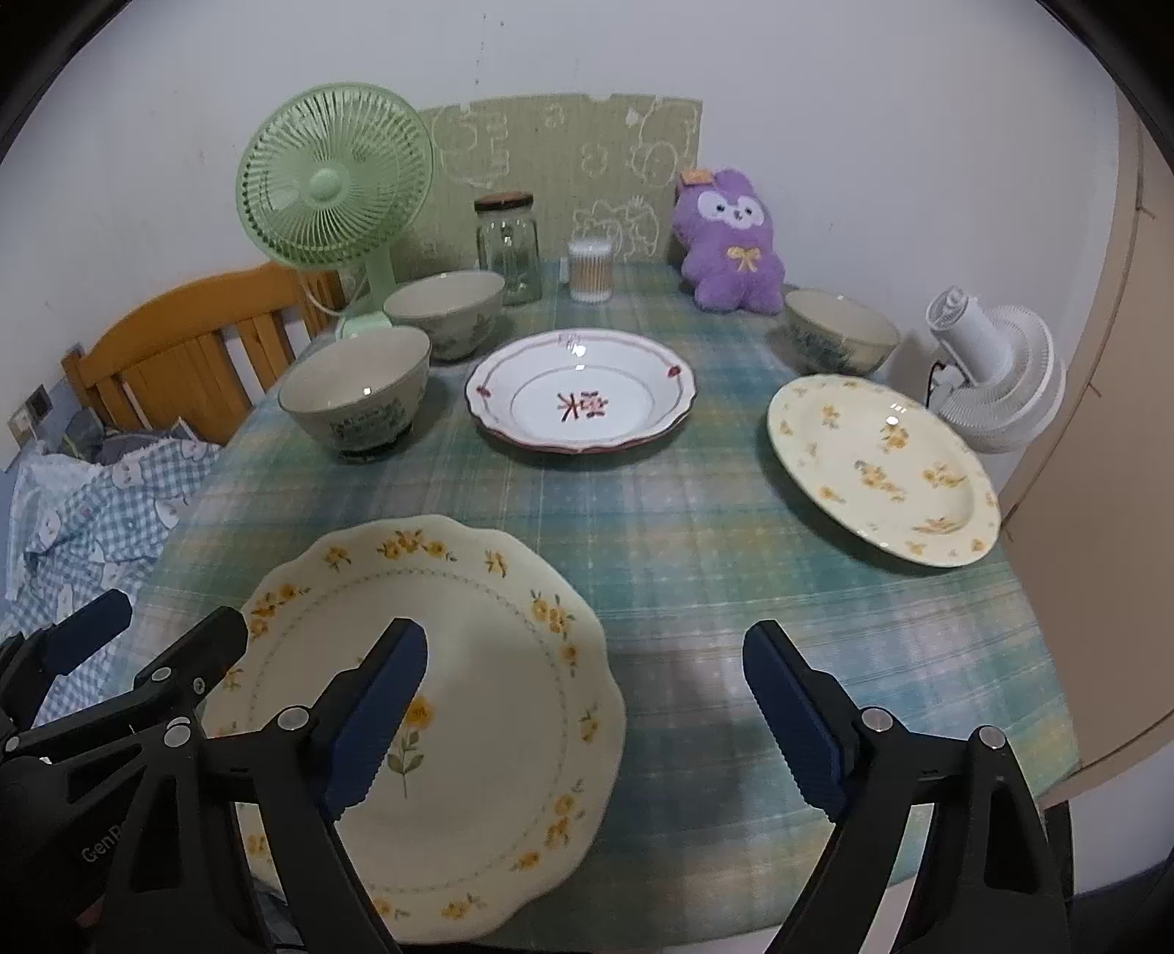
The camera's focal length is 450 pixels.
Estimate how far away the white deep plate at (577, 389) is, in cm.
33.8
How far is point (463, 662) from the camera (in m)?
0.207
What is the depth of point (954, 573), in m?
0.236
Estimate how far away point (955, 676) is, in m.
0.187
